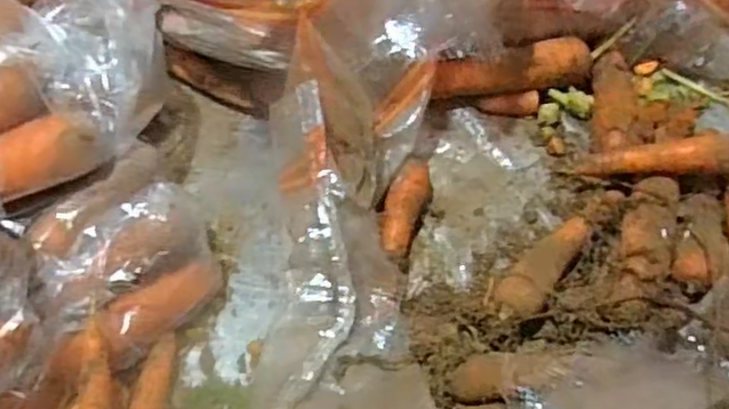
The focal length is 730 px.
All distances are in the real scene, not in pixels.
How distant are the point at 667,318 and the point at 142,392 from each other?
0.396 m

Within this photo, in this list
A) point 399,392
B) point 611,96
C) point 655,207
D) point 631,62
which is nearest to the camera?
point 399,392

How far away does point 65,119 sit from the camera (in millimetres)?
537

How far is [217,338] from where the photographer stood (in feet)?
1.932

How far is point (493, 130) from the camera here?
0.719 m

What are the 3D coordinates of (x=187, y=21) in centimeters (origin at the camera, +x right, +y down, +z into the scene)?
(-16.0, -16.6, 65.6)

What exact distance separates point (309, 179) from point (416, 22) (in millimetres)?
167

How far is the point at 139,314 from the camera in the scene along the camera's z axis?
542mm

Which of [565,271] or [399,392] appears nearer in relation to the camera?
[399,392]

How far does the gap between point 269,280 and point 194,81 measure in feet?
0.775

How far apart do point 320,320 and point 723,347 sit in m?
0.308

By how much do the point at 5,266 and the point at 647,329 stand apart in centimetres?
46.9

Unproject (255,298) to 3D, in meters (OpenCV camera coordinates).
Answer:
(-0.092, 0.079, 0.612)

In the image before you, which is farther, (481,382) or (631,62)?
(631,62)

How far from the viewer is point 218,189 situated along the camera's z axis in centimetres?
67.9

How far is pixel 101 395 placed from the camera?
19.99 inches

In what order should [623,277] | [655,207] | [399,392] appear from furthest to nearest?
[655,207] > [623,277] > [399,392]

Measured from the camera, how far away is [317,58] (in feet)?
2.014

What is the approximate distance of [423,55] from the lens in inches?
24.59

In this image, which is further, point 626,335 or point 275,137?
point 275,137

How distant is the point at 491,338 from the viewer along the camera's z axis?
1.821 ft

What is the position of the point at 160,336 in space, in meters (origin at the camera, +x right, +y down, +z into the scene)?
(-0.157, 0.102, 0.559)

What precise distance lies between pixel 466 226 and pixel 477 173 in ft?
0.216
